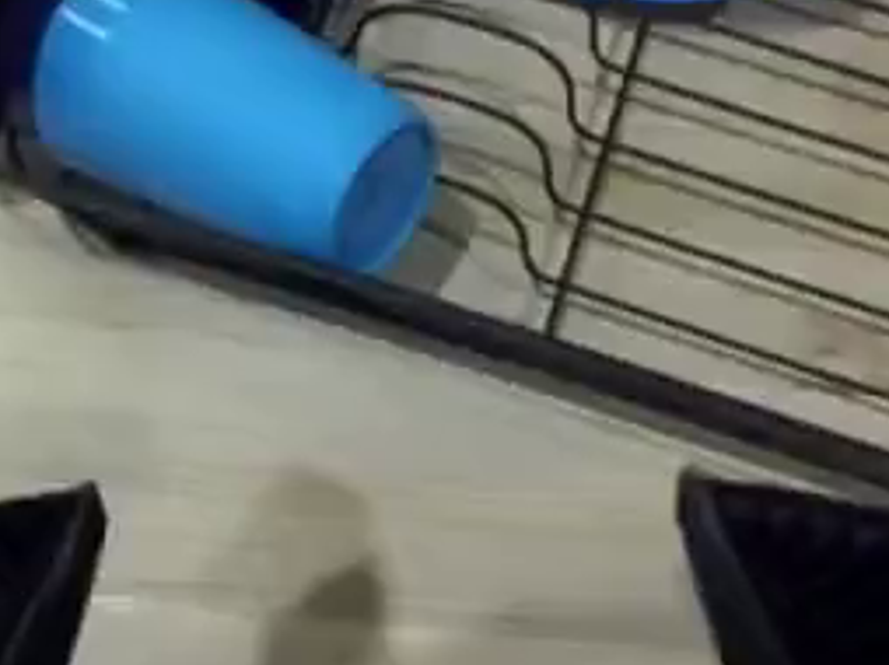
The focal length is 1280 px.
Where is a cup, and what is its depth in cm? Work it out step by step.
Location: (183, 96)
Opposite edges: (157, 204), (274, 16)
Size in pixels = √((274 - 157)² + (204 - 16)²) = 221 px
True size ≈ 6.3 cm
Distance from the camera = focal length × true size / size in pixels = 1280 × 6.3 / 221 = 36.5 cm
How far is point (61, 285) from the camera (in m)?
0.452
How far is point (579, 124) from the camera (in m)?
0.447
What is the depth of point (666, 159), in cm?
45.6
